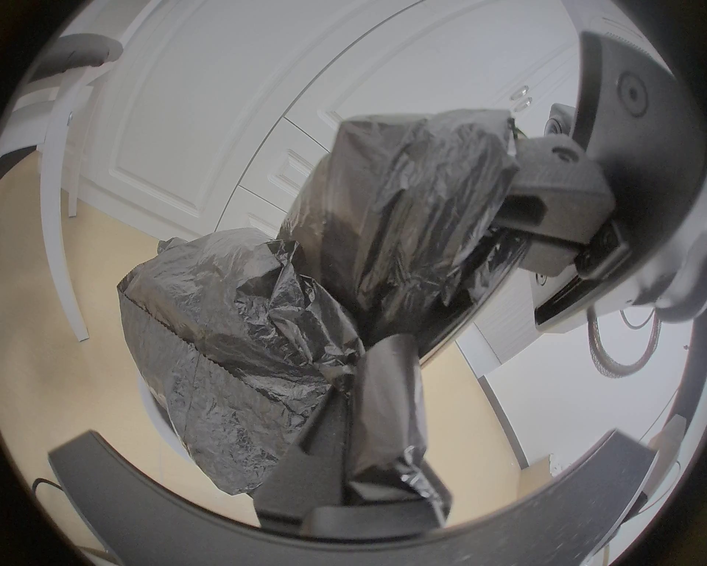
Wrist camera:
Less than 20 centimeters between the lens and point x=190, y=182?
No
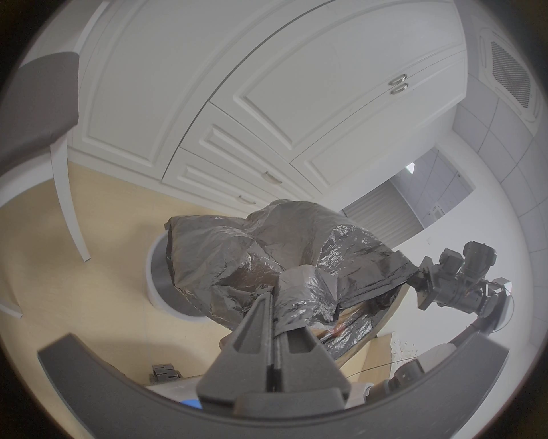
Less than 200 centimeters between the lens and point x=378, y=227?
No
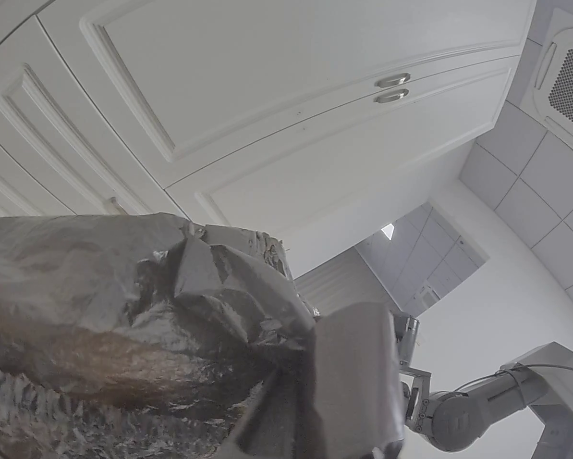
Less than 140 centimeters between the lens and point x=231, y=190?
Yes
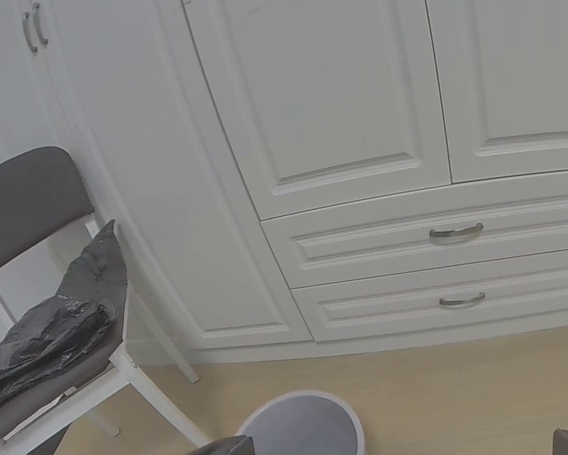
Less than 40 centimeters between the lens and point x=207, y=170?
No
